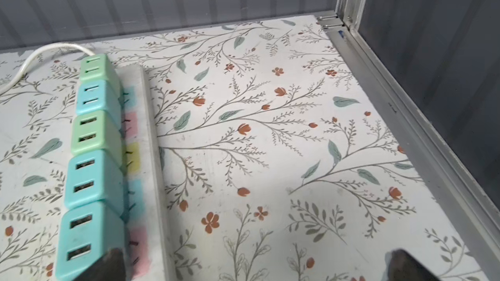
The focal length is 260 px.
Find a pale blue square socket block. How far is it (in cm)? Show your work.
Pixel: (95, 174)
Endpoints: (94, 201), (102, 149)
Span in the image = sqrt((102 - 94)^2 + (201 - 149)^2) = 53 px
Real span ≈ 3.8 cm
Depth = focal length * real span / span in the image = 260 * 3.8 / 53 = 18.6 cm
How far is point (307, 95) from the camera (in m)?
0.341
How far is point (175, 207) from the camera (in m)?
0.249
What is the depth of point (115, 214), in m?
0.186
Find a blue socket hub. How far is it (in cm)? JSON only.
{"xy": [97, 96], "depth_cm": 23.9}
